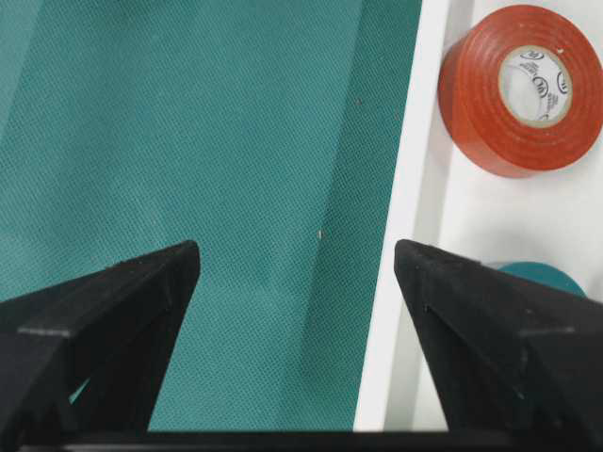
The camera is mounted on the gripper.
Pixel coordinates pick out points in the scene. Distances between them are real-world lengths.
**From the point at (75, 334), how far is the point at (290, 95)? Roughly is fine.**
~18 centimetres

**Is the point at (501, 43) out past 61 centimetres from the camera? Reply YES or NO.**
NO

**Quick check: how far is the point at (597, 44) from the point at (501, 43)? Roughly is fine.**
~7 centimetres

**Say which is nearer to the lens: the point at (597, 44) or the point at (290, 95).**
the point at (290, 95)

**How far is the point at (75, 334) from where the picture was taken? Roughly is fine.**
~9 centimetres

